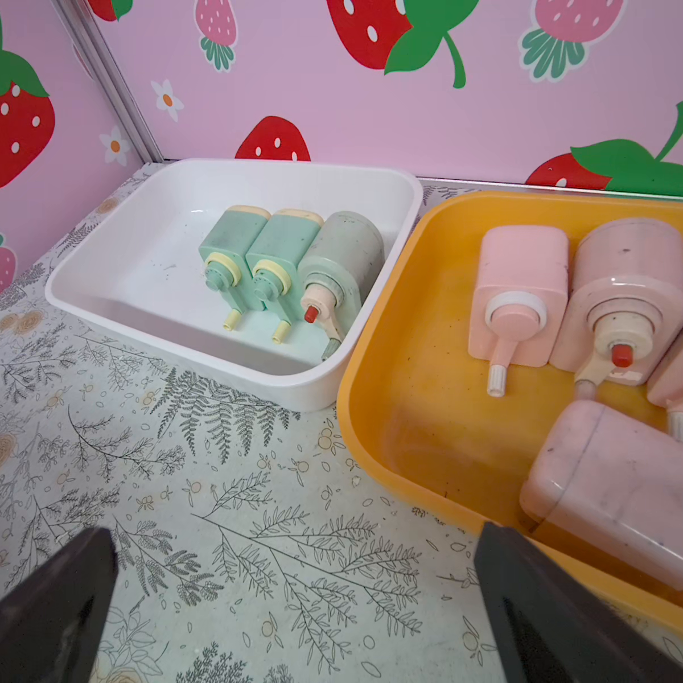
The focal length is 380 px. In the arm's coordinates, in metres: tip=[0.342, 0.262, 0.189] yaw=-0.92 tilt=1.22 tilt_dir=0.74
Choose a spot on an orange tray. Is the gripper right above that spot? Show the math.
Orange tray: at (381, 354)
Spot straight below the gripper: (367, 646)
Gap right in the image ≈ 0.035 m
Gap up in the image ≈ 0.151 m
Image right, in the arm's axes = (cos(yaw), sin(yaw)) = (cos(-0.92), sin(-0.92)) = (0.606, -0.796)
Image up, in the arm's axes = (-sin(yaw), cos(yaw)) = (0.796, 0.606)
Move = gap right · image right + gap up · image up = 0.035 · (0.606, -0.796) + 0.151 · (0.796, 0.606) = (0.141, 0.064) m
Goal = tip + move = (0.342, 0.262) + (0.141, 0.064) = (0.483, 0.326) m
Length of the move = √(0.141² + 0.064²) = 0.155 m
Lined up (within 0.02 m)? 0.155 ≥ 0.02, so no
